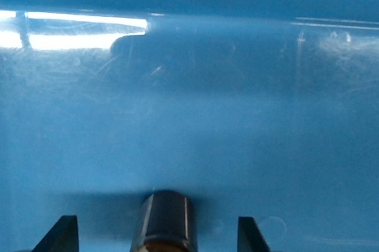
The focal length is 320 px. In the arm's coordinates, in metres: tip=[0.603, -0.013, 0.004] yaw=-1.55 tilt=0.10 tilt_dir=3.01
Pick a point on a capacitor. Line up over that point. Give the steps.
Capacitor: pixel (165, 241)
Spot straight below the gripper: (157, 237)
Error right in the image ≈ 0.006 m
Error up in the image ≈ 0.023 m
Image right, in the arm's axes = (cos(yaw), sin(yaw)) = (cos(-1.55), sin(-1.55)) = (0.021, -1.000)
Image up, in the arm's axes = (-sin(yaw), cos(yaw)) = (1.000, 0.021)
Move = error right × image right + error up × image up = 0.006 × (0.021, -1.000) + 0.023 × (1.000, 0.021) = (0.023, -0.006) m
Goal = tip + move = (0.603, -0.013) + (0.023, -0.006) = (0.626, -0.019) m
Distance to move = √(0.023² + (-0.006)²) = 0.024 m
Lined up before the move (within 0.02 m)? 0.024 ≥ 0.02, so no
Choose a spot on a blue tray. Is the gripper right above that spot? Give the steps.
Blue tray: pixel (159, 43)
Spot straight below the gripper: (157, 237)
Error right in the image ≈ 0.004 m
Error up in the image ≈ 0.099 m
Image right, in the arm's axes = (cos(yaw), sin(yaw)) = (cos(-1.55), sin(-1.55)) = (0.021, -1.000)
Image up, in the arm's axes = (-sin(yaw), cos(yaw)) = (1.000, 0.021)
Move = error right × image right + error up × image up = 0.004 × (0.021, -1.000) + 0.099 × (1.000, 0.021) = (0.099, -0.002) m
Goal = tip + move = (0.603, -0.013) + (0.099, -0.002) = (0.702, -0.015) m
Distance to move = √(0.099² + (-0.002)²) = 0.099 m
Lined up (within 0.02 m)? 0.099 ≥ 0.02, so no
